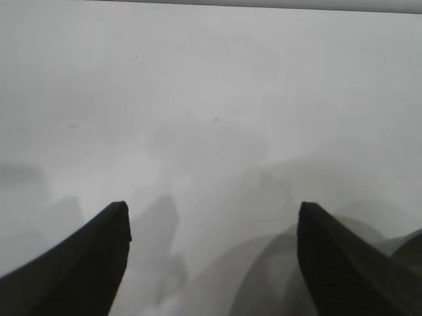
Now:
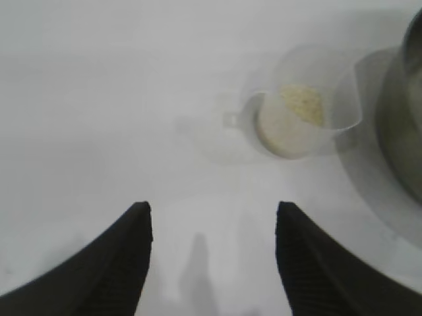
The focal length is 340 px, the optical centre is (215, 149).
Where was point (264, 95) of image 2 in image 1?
out of view
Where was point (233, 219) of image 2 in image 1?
out of view
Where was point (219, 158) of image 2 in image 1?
out of view
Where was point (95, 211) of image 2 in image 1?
out of view
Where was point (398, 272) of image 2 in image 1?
out of view
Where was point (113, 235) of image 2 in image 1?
on the gripper
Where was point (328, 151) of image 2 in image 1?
out of view
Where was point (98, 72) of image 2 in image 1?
out of view
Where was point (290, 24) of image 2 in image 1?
[149, 222]
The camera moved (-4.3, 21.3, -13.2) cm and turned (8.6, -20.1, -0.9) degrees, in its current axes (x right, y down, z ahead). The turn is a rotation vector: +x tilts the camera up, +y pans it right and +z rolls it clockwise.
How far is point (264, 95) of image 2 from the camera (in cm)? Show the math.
Same point in image 1: out of view, so can't triangulate
Depth by eye ≈ 31.8 cm
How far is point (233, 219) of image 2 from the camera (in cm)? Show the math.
Same point in image 1: out of view, so can't triangulate
Depth by eye ≈ 27.0 cm
